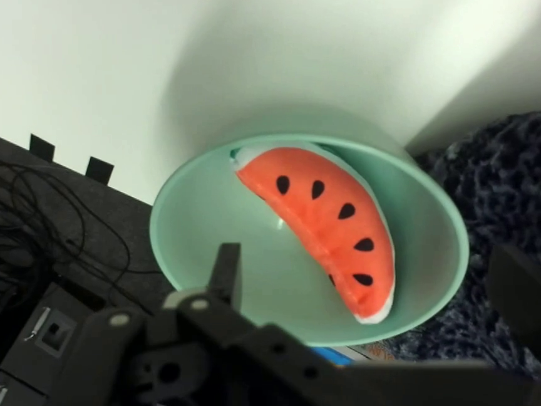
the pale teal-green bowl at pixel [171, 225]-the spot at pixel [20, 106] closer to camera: The pale teal-green bowl at pixel [171, 225]
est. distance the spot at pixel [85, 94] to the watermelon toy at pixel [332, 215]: 17.6 cm
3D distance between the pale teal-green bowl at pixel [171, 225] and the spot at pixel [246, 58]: 10.4 cm
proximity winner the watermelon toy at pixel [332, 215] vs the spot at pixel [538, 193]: The spot at pixel [538, 193]
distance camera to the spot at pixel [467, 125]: 27.3 cm
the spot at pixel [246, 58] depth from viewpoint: 26.4 cm
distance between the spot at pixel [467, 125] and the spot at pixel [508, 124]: 4.1 cm
